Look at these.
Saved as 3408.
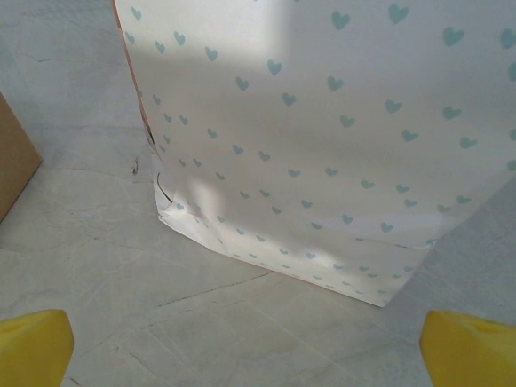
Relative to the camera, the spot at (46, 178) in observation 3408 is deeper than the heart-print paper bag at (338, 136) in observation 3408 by 9.6 cm.
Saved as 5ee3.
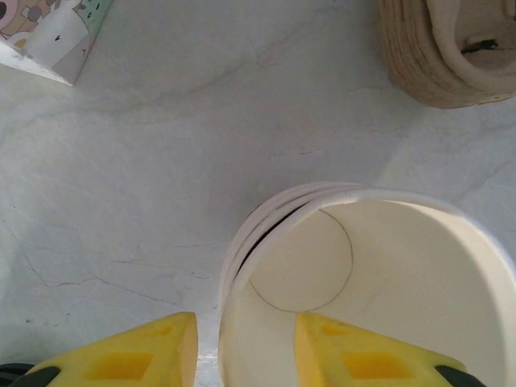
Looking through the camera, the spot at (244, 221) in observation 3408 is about 13.3 cm away.
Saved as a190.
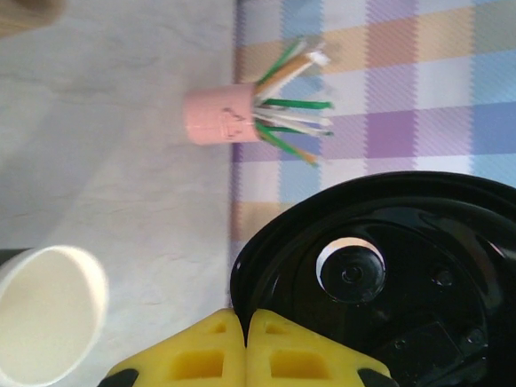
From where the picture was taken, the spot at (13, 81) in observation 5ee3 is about 23.1 cm away.
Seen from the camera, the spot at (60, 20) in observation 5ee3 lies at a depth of 18.4 cm.
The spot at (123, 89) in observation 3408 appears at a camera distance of 23.7 cm.
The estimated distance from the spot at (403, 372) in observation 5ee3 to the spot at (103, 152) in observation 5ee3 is 22.9 cm.
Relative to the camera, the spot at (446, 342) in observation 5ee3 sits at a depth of 12.8 cm.
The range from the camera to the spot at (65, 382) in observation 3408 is 12.6 cm.
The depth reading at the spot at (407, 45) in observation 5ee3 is 18.9 cm.
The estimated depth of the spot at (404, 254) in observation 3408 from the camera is 11.8 cm.
